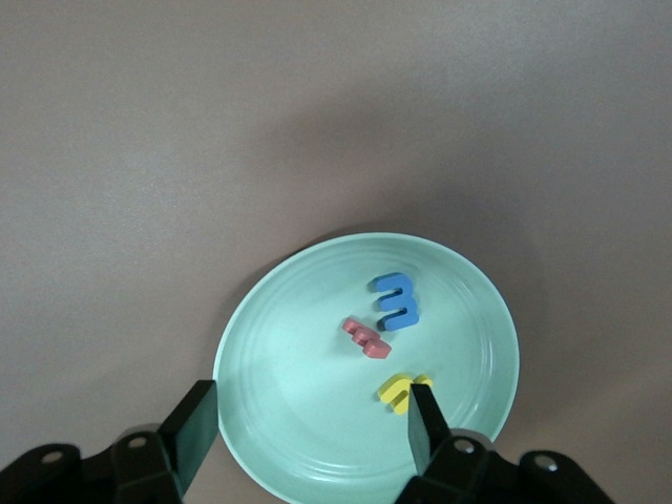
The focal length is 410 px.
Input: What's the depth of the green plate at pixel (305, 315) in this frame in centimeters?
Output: 26.9
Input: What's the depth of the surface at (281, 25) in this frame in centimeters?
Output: 23.4
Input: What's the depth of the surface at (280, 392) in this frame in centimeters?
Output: 27.9
